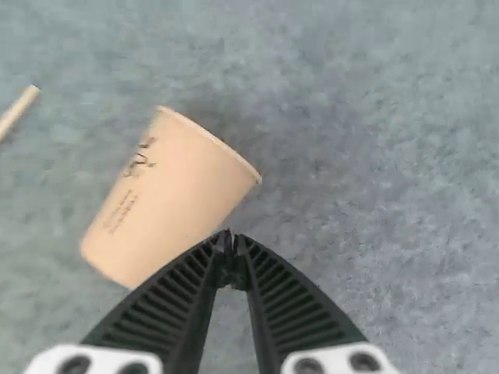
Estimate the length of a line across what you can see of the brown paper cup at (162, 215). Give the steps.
Real size: about 9.2 cm
Opposite edges: (118, 282), (214, 137)
Size in pixels = sqrt((214 - 118)^2 + (282 - 137)^2) = 174 px
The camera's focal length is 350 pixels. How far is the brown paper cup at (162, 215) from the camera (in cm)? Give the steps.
Distance from the camera = focal length * real size / size in pixels = 350 * 9.2 / 174 = 18.5 cm
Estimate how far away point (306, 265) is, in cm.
25.5
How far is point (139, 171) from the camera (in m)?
0.19
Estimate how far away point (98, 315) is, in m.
0.22
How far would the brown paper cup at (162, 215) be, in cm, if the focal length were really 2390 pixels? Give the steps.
Distance from the camera = focal length * real size / size in pixels = 2390 * 9.2 / 174 = 126.4 cm
